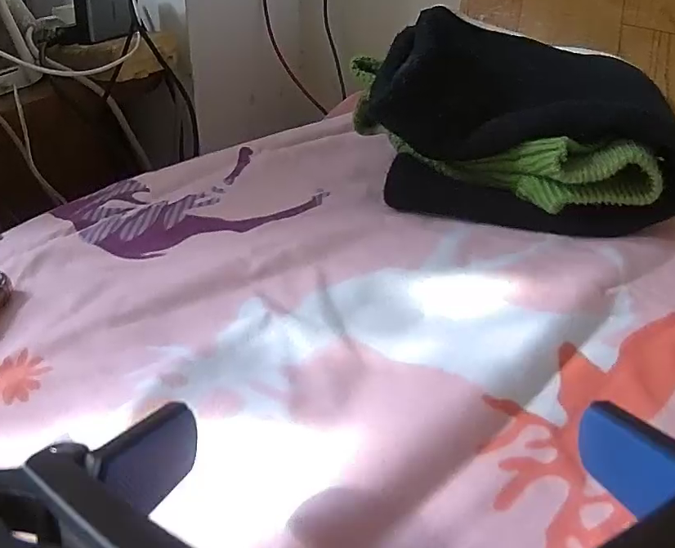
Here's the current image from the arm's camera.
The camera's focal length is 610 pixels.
The surface at column 20, row 379 — depth? Reply in plain English. It's 21.5 cm away.
How much distance separates the camera from the surface at column 331, row 50? Reply in plain English. Maybe 59.7 cm.
From the camera's point of view, is the surface at column 533, row 299 more than 39 cm away? No.
Camera-wise, the surface at column 315, row 501 or the surface at column 202, row 345, which is closer? Reply in plain English. It's the surface at column 315, row 501.
